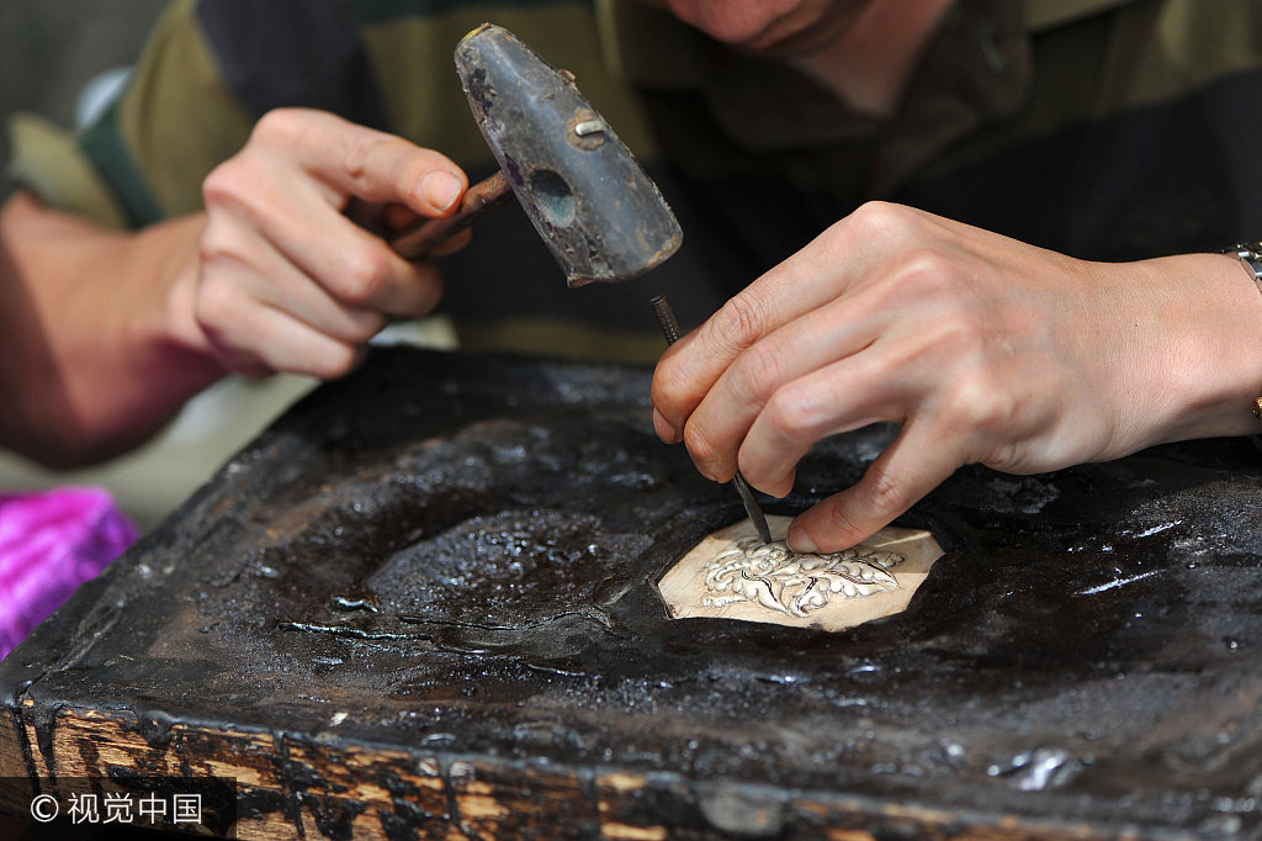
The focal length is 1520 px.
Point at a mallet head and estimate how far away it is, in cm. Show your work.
Position in the image: (565, 163)
Endpoints: (468, 35), (642, 271)
Size in pixels = √((642 - 468)² + (271 - 35)²) = 293 px
Real size ≈ 10.0 cm
Distance from the camera = focal length × real size / size in pixels = 1520 × 10.0 / 293 = 51.9 cm
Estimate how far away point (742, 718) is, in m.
0.473
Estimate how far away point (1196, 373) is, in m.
0.531
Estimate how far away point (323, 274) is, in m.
0.648
